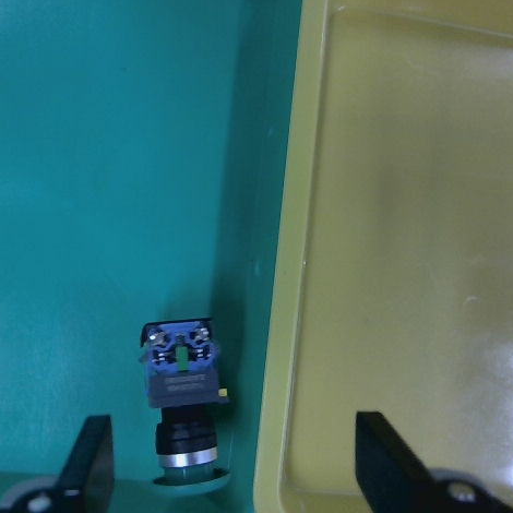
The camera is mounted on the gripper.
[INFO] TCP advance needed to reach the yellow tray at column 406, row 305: 6 inches
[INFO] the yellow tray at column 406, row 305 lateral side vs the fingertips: right
